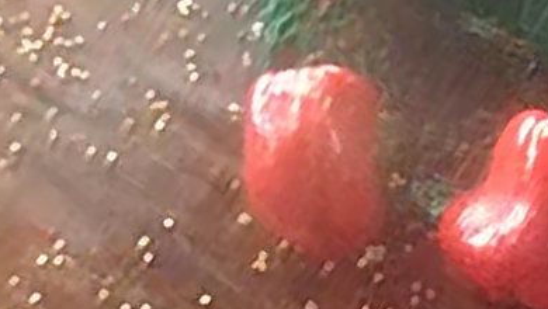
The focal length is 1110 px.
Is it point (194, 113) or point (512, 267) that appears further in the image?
point (194, 113)

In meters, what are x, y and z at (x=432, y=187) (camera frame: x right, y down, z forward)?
(0.079, 0.017, 0.551)

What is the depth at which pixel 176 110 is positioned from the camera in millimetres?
591

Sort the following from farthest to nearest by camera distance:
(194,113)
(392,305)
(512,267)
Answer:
(194,113) > (392,305) > (512,267)

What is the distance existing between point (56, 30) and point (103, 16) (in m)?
0.03

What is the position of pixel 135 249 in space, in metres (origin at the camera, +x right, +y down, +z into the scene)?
(-0.068, 0.047, 0.553)

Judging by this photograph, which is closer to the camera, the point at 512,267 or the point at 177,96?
the point at 512,267

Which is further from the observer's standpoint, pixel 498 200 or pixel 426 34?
pixel 426 34

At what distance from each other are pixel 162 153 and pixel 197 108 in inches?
1.25

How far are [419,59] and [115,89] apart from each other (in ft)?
0.53

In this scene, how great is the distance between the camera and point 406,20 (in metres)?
0.57

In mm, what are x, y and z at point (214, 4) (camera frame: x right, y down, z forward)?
(-33, -83, 627)

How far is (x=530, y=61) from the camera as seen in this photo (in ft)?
1.88

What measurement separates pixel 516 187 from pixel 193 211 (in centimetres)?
16.7

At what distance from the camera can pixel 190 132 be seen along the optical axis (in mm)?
583

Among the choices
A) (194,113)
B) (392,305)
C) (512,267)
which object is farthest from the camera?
(194,113)

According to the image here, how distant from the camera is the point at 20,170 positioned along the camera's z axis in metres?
0.58

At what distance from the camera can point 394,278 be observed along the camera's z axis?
53.1cm

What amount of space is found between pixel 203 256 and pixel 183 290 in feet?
0.06

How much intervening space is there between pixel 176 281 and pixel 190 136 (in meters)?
0.08

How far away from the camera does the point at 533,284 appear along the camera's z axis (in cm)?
47.1

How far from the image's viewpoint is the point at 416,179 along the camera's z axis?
1.814 ft

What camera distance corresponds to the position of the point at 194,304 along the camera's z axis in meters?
0.54
